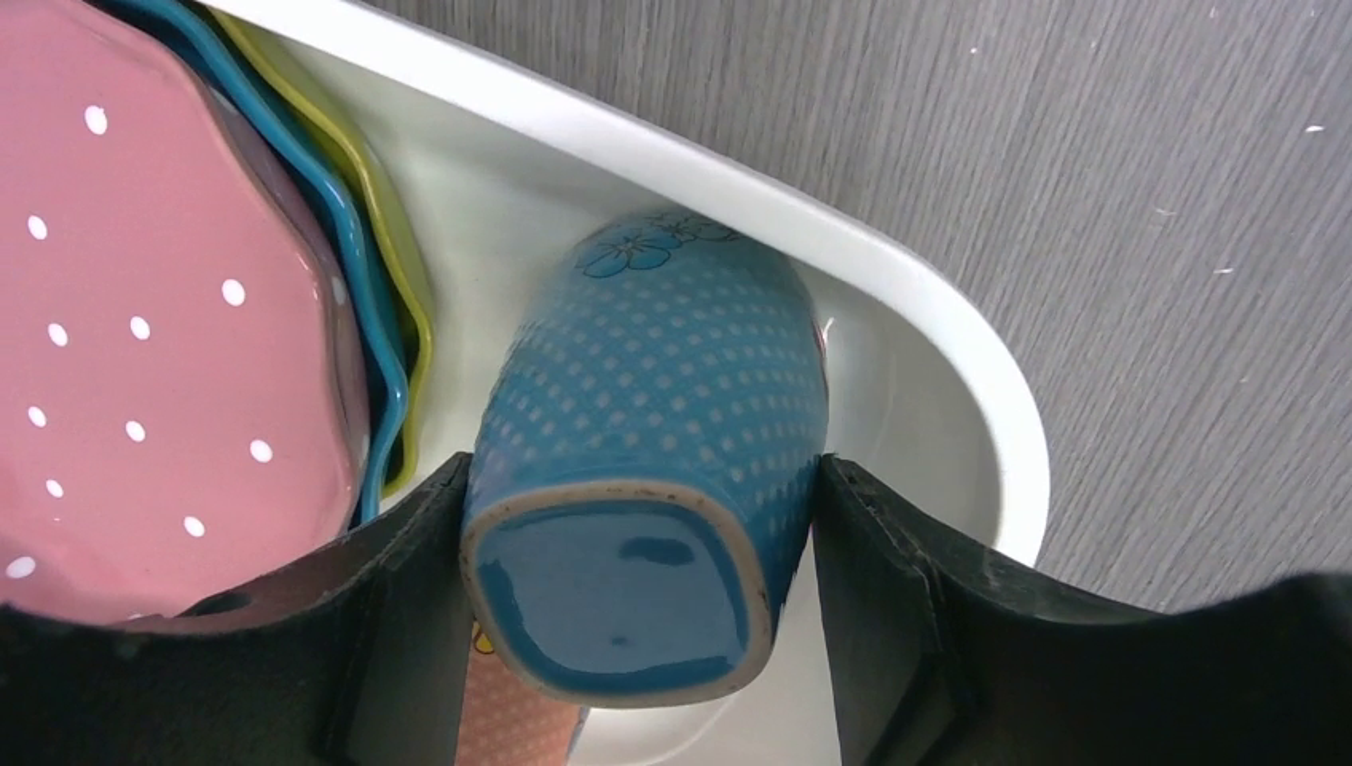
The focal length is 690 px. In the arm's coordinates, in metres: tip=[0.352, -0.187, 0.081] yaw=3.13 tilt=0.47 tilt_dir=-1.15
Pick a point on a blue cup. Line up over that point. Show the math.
Blue cup: pixel (649, 446)
Going straight down, the gripper lands at: (661, 469)
Error right in the picture ~ 0.006 m
Error up in the picture ~ 0.025 m
Picture right, in the arm's axes = (cos(yaw), sin(yaw)) = (cos(3.13), sin(3.13)) = (-1.000, 0.012)
Picture up, in the arm's axes = (-sin(yaw), cos(yaw)) = (-0.012, -1.000)
Move = error right * picture right + error up * picture up = 0.006 * (-1.000, 0.012) + 0.025 * (-0.012, -1.000) = (-0.006, -0.025) m
Goal = tip + move = (0.352, -0.187) + (-0.006, -0.025) = (0.346, -0.212) m
Distance to move = sqrt((-0.006)**2 + (-0.025)**2) = 0.026 m
Lined up to begin with (within 0.02 m)? 0.026 >= 0.02, so no
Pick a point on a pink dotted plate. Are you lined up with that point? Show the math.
Pink dotted plate: pixel (185, 422)
Going straight down, the gripper lands at: (661, 469)
Error right in the picture ~ -0.138 m
Error up in the picture ~ -0.011 m (measured in the arm's xy plane; from this camera angle, the point appears above the landing spot)
Picture right, in the arm's axes = (cos(yaw), sin(yaw)) = (cos(3.13), sin(3.13)) = (-1.000, 0.012)
Picture up, in the arm's axes = (-sin(yaw), cos(yaw)) = (-0.012, -1.000)
Move = error right * picture right + error up * picture up = -0.138 * (-1.000, 0.012) + (-0.011) * (-0.012, -1.000) = (0.138, 0.009) m
Goal = tip + move = (0.352, -0.187) + (0.138, 0.009) = (0.490, -0.178) m
Distance to move = sqrt(0.138**2 + 0.009**2) = 0.138 m
Lined up (within 0.02 m)? 0.138 >= 0.02, so no
